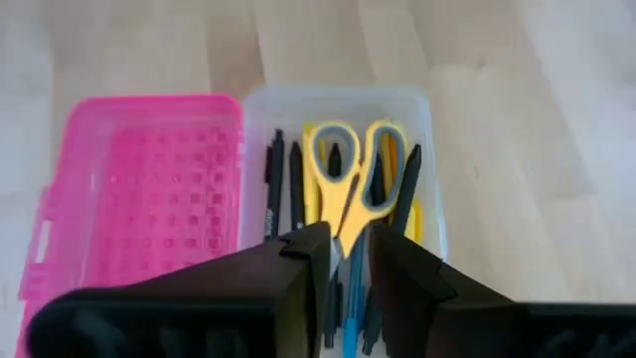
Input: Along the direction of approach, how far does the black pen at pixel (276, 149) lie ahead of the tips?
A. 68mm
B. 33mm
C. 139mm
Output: C
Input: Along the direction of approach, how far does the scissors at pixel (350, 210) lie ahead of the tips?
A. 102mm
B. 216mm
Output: A
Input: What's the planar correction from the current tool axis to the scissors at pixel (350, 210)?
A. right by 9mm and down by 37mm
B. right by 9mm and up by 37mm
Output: A
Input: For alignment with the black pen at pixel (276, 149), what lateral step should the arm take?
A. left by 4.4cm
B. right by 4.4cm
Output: A
